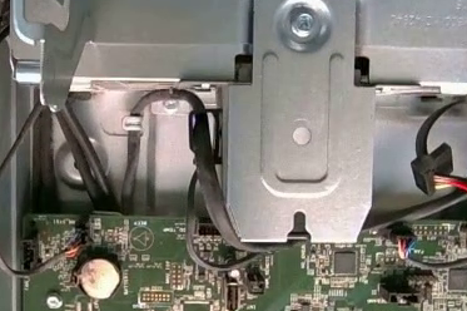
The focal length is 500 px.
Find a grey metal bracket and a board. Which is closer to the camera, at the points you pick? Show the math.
Grey metal bracket: pixel (301, 115), depth: about 16.2 cm
Board: pixel (271, 306), depth: about 24.9 cm
Compare the depths: 16.2 < 24.9
Closer to the camera: grey metal bracket
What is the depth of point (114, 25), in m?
0.162
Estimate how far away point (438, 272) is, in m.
0.247
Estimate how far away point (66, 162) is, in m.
0.263
